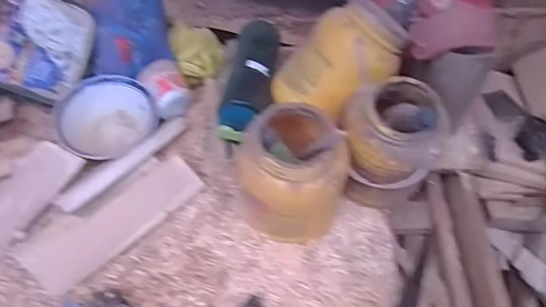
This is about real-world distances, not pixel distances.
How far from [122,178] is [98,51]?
281mm

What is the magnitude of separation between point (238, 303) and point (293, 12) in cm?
68.1

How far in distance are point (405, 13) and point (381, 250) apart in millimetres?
418

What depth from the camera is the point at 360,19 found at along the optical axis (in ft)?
2.34

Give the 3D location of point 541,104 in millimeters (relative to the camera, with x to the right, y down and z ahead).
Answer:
(640, -117, 1078)

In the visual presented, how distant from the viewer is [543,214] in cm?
106.0

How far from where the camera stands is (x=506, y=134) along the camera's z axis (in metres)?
1.07

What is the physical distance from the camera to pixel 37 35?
0.79 m

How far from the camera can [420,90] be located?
68.9 cm

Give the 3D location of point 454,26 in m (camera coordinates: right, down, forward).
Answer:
(0.286, -0.202, 0.713)

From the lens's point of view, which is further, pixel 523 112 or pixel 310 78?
pixel 523 112

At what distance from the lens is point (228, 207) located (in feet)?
2.49

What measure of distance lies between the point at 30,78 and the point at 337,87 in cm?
52.9

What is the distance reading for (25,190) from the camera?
2.355ft

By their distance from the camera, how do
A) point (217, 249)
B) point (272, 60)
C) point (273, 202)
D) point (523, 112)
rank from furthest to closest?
point (523, 112)
point (272, 60)
point (217, 249)
point (273, 202)

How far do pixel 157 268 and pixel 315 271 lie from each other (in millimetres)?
252

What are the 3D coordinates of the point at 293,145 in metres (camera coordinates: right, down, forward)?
(0.031, -0.013, 0.698)

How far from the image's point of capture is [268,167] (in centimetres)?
60.5

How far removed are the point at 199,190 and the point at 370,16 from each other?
400mm

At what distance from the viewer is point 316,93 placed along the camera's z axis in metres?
0.76

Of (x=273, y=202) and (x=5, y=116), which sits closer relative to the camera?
(x=273, y=202)

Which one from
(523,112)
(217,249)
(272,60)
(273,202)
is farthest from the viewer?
(523,112)

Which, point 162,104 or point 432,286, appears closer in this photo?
point 162,104
